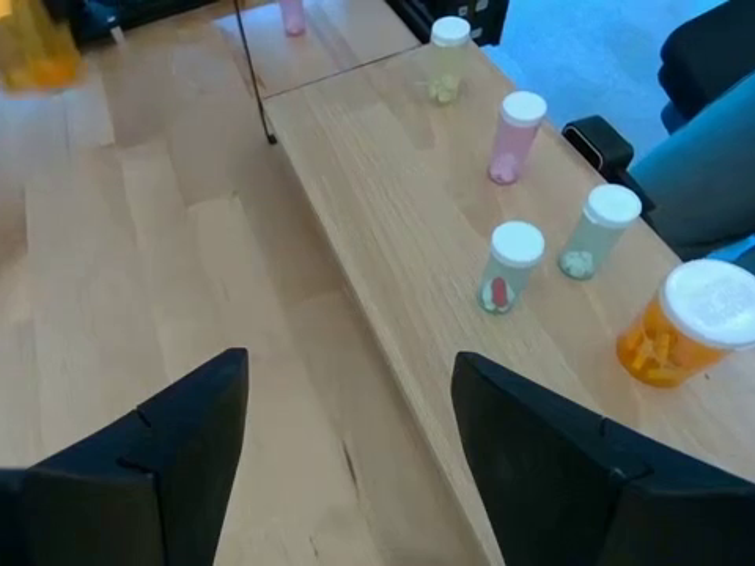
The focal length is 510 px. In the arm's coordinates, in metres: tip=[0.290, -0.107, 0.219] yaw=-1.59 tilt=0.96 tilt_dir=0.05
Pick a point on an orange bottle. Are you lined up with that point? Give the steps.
Orange bottle: pixel (708, 316)
Where the gripper would land if it went straight down: (365, 542)
Error right in the picture: about 0.161 m
Error up in the picture: about 0.073 m
Picture right, in the arm's axes = (cos(yaw), sin(yaw)) = (cos(-1.59), sin(-1.59)) = (-0.019, -1.000)
Picture up, in the arm's axes = (-sin(yaw), cos(yaw)) = (1.000, -0.019)
Move = error right * picture right + error up * picture up = 0.161 * (-0.019, -1.000) + 0.073 * (1.000, -0.019) = (0.070, -0.162) m
Target = tip + move = (0.290, -0.107) + (0.070, -0.162) = (0.360, -0.269) m
Distance to move = sqrt(0.070^2 + (-0.162)^2) = 0.176 m
Lined up (within 0.02 m)? 0.176 >= 0.02, so no
